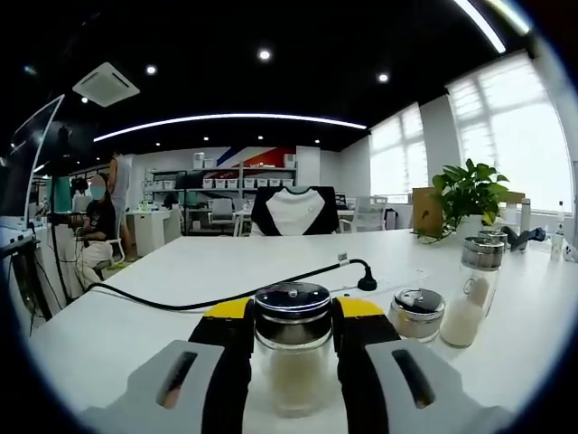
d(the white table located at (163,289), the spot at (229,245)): 39 cm
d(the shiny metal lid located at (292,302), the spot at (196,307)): 20 cm
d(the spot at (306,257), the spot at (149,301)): 42 cm
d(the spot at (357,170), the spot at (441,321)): 480 cm
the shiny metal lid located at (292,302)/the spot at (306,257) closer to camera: the shiny metal lid located at (292,302)
